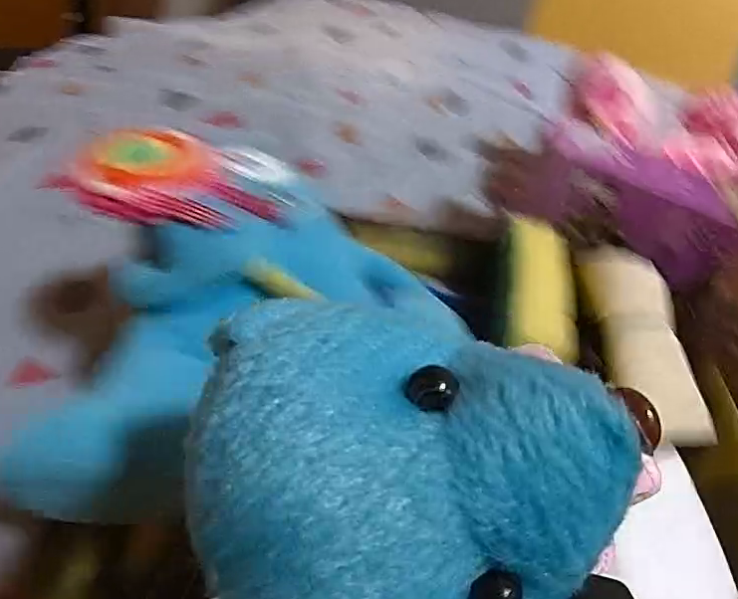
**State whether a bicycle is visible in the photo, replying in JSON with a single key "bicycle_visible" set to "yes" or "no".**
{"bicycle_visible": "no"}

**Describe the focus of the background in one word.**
Blurry

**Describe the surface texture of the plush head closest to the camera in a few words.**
Soft and fuzzy

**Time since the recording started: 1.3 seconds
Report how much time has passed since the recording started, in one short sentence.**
1.3 seconds have passed since the recording started.

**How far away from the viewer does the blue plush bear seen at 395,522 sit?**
77 mm

